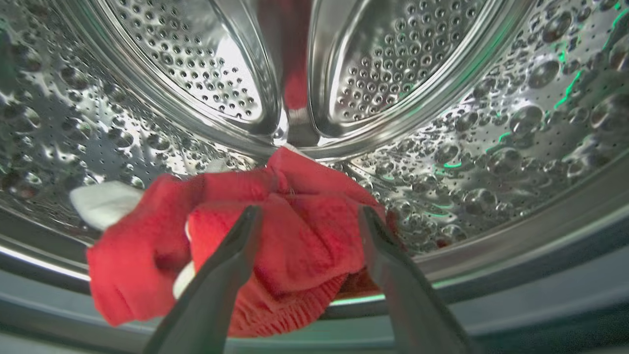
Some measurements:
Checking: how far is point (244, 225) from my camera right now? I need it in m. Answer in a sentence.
Looking through the camera, point (244, 225) is about 0.08 m away.
